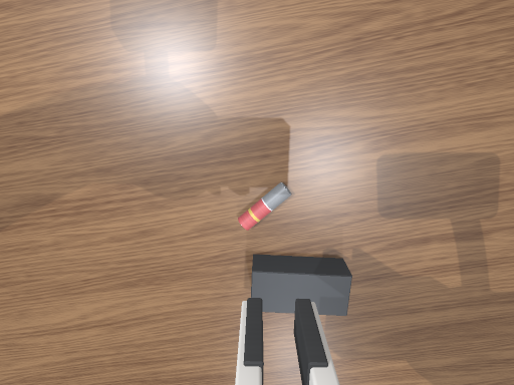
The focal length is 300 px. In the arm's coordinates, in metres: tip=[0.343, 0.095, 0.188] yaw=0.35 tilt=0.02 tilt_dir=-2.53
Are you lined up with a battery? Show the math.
Battery: pixel (264, 206)
Where the gripper would land: (271, 211)
Gap right in the image ≈ -0.006 m
Gap up in the image ≈ 0.007 m
Image right, in the arm's axes = (cos(yaw), sin(yaw)) = (cos(0.35), sin(0.35)) = (0.939, 0.343)
Image up, in the arm's axes = (-sin(yaw), cos(yaw)) = (-0.343, 0.939)
Move = gap right × image right + gap up × image up = -0.006 × (0.939, 0.343) + 0.007 × (-0.343, 0.939) = (-0.008, 0.005) m
Goal = tip + move = (0.343, 0.095) + (-0.008, 0.005) = (0.335, 0.100) m
Length of the move = √((-0.008)² + 0.005²) = 0.009 m
Lined up (within 0.02 m)? 0.009 < 0.02, so yes
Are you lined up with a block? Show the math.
Block: pixel (301, 283)
Where the gripper would land: (271, 211)
Gap right in the image ≈ 0.026 m
Gap up in the image ≈ -0.054 m
Image right, in the arm's axes = (cos(yaw), sin(yaw)) = (cos(0.35), sin(0.35)) = (0.939, 0.343)
Image up, in the arm's axes = (-sin(yaw), cos(yaw)) = (-0.343, 0.939)
Move = gap right × image right + gap up × image up = 0.026 × (0.939, 0.343) + (-0.054) × (-0.343, 0.939) = (0.043, -0.042) m
Goal = tip + move = (0.343, 0.095) + (0.043, -0.042) = (0.386, 0.053) m
Length of the move = √(0.043² + (-0.042)²) = 0.060 m
Lined up (within 0.02 m)? 0.060 ≥ 0.02, so no
